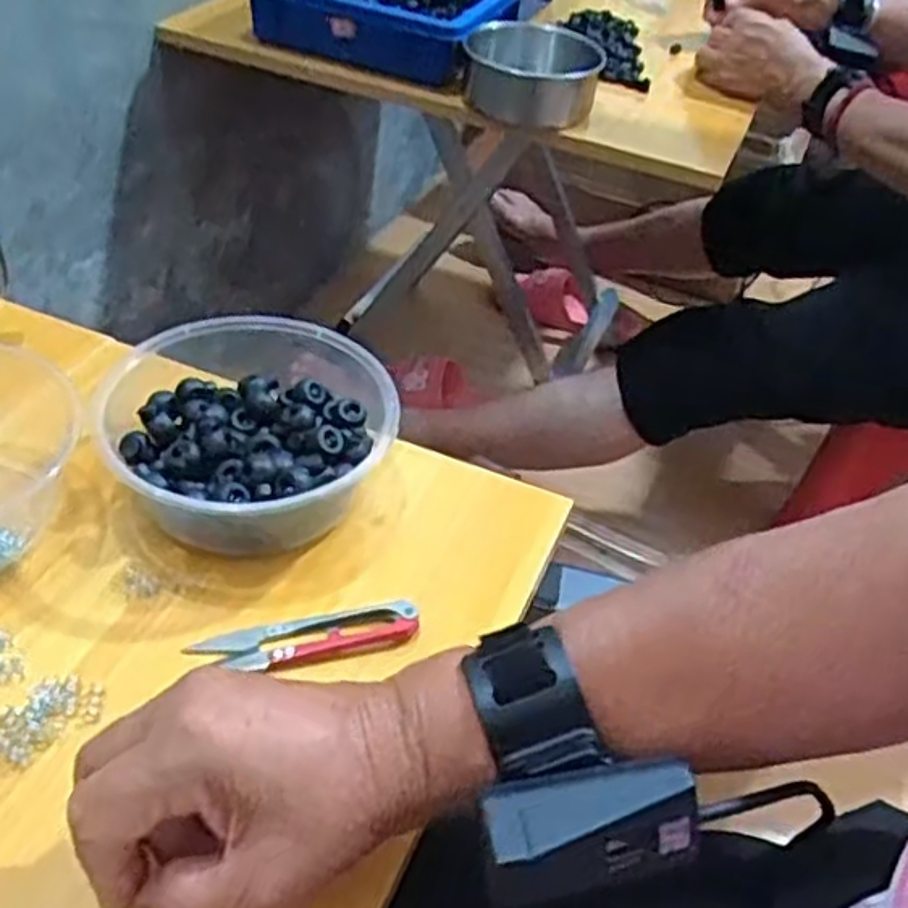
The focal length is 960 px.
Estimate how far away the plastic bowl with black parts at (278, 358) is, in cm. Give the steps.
Endpoints: (95, 426), (399, 426)
Actual size ≈ 15.6 cm
Size in the image = 399 - 95 = 304 px
Depth = focal length * actual size / size in the image = 960 * 15.6 / 304 = 49.3 cm
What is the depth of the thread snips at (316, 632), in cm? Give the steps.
Endpoints: (189, 654), (418, 613)
Actual size ≈ 10.4 cm
Size in the image = sqrt((418 - 189)^2 + (654 - 613)^2) = 233 px
Depth = focal length * actual size / size in the image = 960 * 10.4 / 233 = 42.8 cm
